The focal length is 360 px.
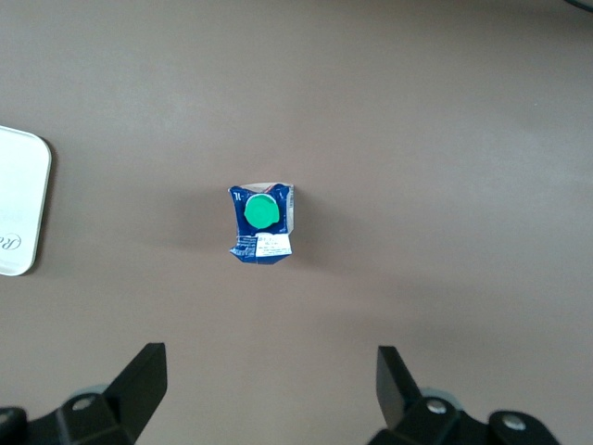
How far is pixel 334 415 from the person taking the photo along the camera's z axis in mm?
597

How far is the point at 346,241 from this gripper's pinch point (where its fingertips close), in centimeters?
40.6

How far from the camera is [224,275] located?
22.17 inches

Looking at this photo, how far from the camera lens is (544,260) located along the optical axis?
0.569 meters

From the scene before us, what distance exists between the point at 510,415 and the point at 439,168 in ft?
1.627

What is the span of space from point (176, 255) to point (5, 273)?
0.265 m

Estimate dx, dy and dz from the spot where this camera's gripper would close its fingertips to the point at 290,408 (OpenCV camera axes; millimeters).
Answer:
(-3, 248, 430)

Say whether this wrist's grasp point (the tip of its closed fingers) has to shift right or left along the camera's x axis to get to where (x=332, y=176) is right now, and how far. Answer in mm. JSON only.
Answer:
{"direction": "right", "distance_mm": 61}

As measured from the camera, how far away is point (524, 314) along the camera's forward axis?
580 millimetres

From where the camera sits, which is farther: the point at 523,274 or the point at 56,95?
the point at 523,274

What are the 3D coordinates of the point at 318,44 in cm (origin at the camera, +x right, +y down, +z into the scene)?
(2.8, -26.1, 52.1)

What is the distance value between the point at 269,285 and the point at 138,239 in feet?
0.703

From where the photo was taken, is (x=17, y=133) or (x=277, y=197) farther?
(x=17, y=133)

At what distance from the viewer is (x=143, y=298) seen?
1.856 feet

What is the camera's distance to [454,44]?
0.524 m

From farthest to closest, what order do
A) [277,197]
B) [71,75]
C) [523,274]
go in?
[523,274], [71,75], [277,197]

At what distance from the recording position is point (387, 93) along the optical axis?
53.1 cm

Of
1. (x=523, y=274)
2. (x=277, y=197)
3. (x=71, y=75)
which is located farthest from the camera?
(x=523, y=274)

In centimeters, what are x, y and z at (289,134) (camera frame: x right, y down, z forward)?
(-1.4, -13.3, 53.7)

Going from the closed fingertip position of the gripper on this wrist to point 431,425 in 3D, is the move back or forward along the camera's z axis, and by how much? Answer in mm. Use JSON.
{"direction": "back", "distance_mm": 67}

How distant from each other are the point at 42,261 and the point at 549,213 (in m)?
0.800

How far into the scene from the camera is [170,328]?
573mm

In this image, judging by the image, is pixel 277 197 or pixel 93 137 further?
pixel 93 137

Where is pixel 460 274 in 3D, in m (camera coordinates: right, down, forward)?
(0.259, 0.081, 0.570)

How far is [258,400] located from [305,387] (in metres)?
0.080

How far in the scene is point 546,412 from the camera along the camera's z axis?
60.3 cm

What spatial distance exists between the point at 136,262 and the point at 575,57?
73.4cm
